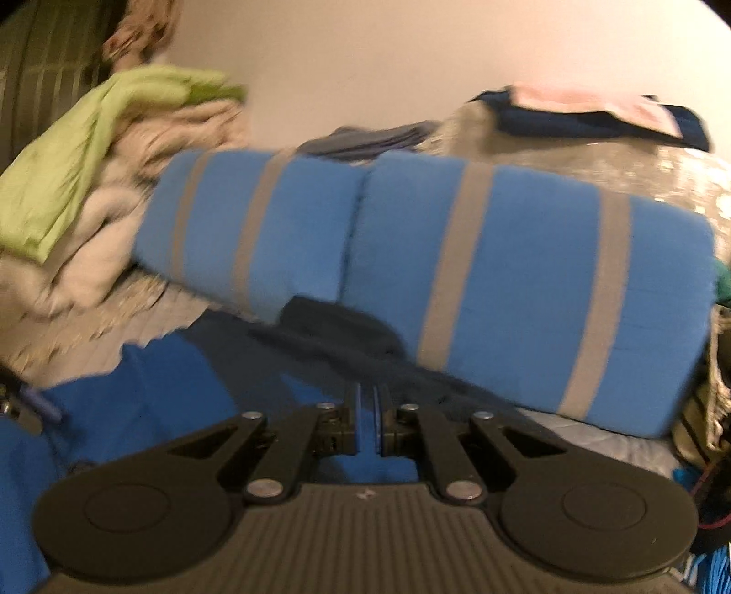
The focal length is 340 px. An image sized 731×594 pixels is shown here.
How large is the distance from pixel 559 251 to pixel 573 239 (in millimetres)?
26

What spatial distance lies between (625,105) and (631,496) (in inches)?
23.74

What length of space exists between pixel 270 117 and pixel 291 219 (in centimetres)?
61.2

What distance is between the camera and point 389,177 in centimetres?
52.1

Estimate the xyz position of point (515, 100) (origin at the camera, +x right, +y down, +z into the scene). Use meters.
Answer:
(0.240, -0.340, 0.438)

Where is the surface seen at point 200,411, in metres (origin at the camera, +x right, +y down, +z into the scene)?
(-0.197, 0.119, 0.366)

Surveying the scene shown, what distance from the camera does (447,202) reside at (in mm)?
472

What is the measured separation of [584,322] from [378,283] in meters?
0.305

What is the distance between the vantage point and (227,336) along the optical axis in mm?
501

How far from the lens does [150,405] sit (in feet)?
1.126

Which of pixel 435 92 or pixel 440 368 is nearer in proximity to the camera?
pixel 440 368

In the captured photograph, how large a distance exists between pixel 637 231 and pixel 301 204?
542 mm

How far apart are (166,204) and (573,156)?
0.844 meters

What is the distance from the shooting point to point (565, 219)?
0.394m

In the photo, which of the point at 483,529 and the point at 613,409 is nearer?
the point at 483,529

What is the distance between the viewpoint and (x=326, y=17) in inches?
29.07

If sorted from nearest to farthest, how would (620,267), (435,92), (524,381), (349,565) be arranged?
(349,565) < (620,267) < (524,381) < (435,92)

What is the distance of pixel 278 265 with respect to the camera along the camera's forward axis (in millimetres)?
591

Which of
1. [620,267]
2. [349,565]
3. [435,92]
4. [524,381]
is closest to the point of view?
[349,565]

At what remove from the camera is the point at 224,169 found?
2.097 ft

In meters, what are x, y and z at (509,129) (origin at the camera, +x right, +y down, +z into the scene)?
(0.239, -0.304, 0.480)

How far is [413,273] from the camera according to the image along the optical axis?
1.624 ft

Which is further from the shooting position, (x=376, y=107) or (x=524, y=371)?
(x=376, y=107)
